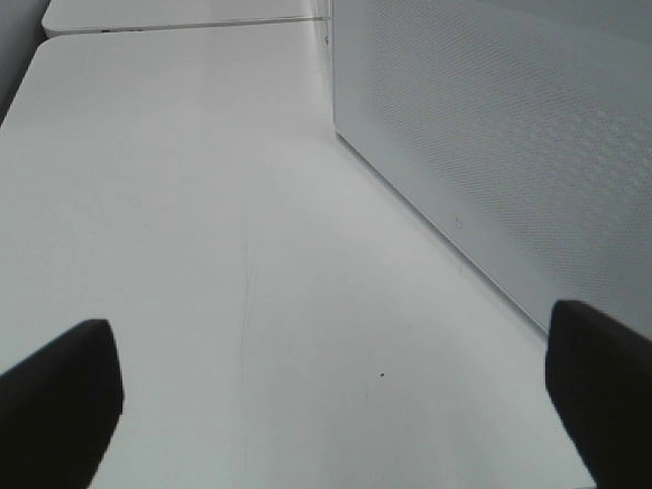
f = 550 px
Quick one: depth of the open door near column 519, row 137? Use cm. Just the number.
32.5
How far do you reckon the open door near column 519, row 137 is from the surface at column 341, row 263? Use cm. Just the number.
17.7
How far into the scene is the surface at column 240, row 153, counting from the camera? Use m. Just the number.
0.532
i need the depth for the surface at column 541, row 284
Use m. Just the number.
0.375
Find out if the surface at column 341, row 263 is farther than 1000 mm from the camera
No
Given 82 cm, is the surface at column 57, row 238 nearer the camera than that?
Yes
